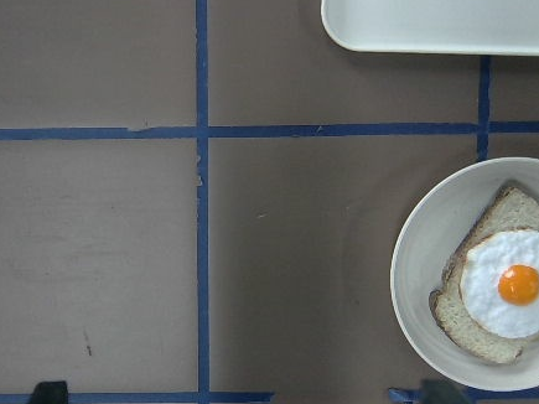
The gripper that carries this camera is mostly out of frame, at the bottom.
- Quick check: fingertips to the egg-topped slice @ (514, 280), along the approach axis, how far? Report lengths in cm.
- 30.8 centimeters more.
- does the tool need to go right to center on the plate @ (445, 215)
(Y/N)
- Y
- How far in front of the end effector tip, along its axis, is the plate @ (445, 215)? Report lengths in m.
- Around 0.336 meters forward.
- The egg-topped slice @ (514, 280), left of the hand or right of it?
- It's right for the egg-topped slice @ (514, 280).
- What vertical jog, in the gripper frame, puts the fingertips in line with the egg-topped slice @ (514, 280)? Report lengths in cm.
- The gripper should go 5.2 centimeters down.
